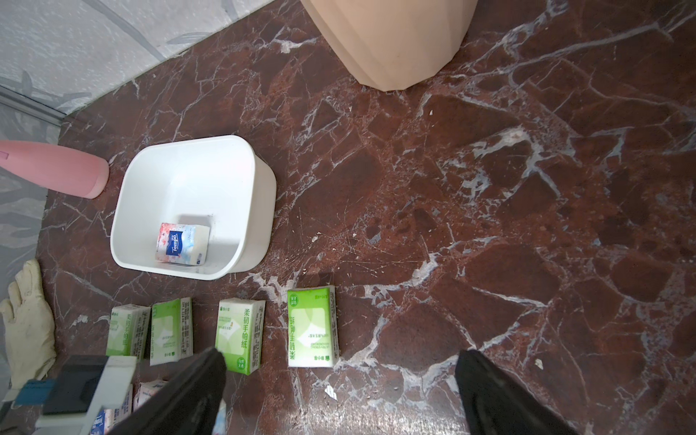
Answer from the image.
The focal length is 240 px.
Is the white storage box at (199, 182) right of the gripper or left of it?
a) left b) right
a)
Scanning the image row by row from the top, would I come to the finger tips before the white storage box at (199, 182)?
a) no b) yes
a)
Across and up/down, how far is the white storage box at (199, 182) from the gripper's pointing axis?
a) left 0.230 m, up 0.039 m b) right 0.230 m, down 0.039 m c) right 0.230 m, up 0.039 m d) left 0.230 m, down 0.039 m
d)
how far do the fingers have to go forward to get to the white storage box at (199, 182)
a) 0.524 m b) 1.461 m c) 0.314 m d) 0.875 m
c)
